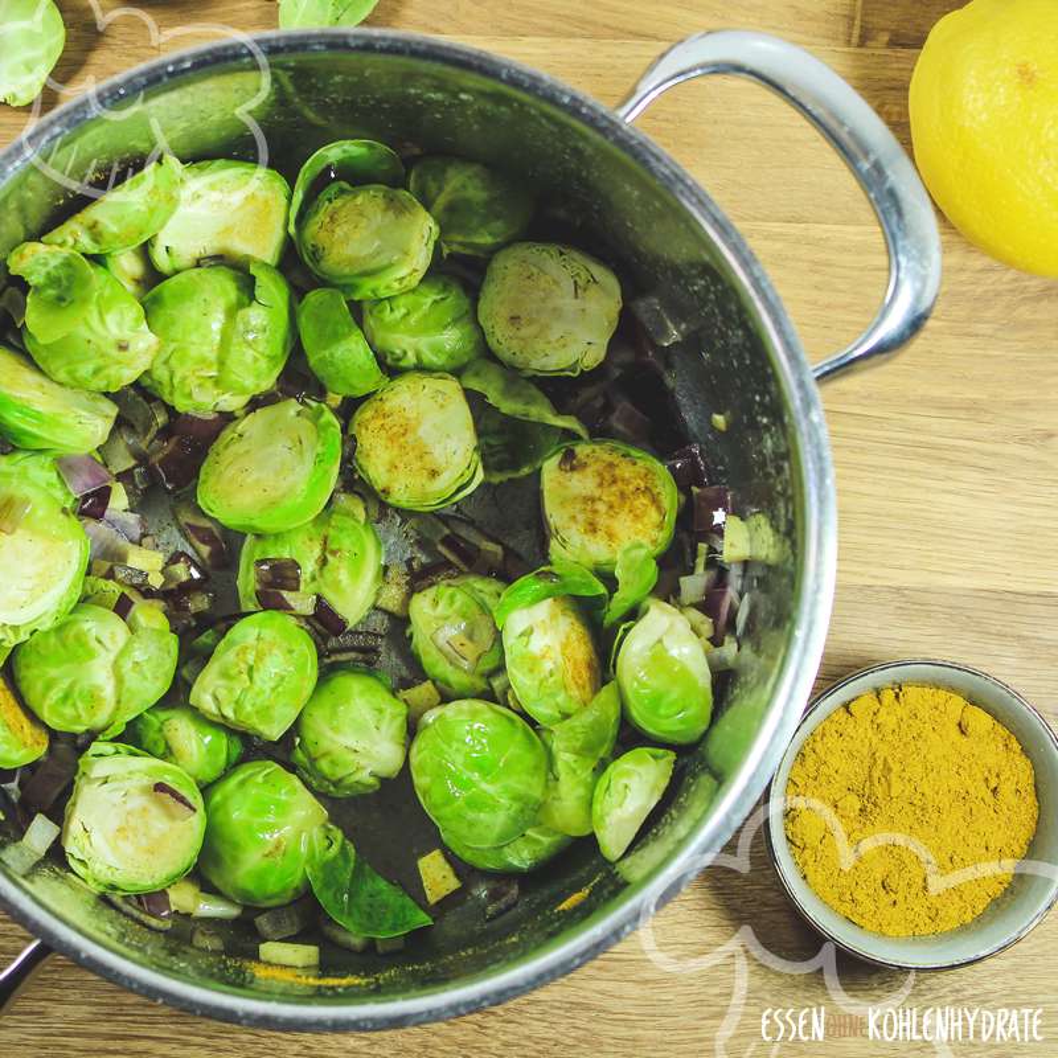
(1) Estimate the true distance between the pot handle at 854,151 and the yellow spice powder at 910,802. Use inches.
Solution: Somewhere around 6.6in.
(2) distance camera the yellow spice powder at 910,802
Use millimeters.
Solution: I'd estimate 475mm.
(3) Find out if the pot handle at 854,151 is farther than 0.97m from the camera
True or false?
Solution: false
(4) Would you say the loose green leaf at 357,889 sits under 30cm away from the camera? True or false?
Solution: false
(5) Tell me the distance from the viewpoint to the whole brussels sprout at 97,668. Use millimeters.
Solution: Around 455mm.
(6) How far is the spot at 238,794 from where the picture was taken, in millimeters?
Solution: Approximately 465mm.
